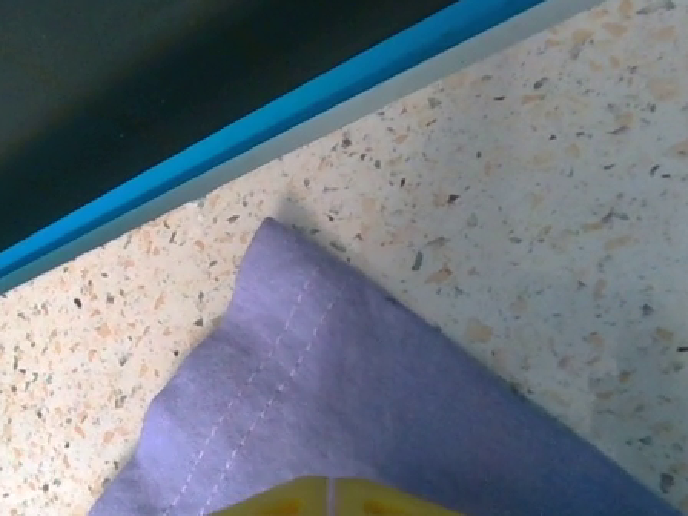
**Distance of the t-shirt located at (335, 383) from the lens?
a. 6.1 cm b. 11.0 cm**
b. 11.0 cm

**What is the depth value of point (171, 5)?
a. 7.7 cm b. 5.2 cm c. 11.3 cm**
c. 11.3 cm

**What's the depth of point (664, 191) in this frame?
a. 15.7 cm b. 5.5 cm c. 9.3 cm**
c. 9.3 cm

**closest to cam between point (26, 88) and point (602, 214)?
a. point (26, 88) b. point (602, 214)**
b. point (602, 214)

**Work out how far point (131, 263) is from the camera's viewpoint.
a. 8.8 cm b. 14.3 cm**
b. 14.3 cm

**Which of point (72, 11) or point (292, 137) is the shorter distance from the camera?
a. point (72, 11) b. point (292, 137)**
a. point (72, 11)

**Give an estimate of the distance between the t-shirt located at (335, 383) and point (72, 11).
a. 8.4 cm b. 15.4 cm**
a. 8.4 cm

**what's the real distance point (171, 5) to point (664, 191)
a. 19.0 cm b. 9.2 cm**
b. 9.2 cm

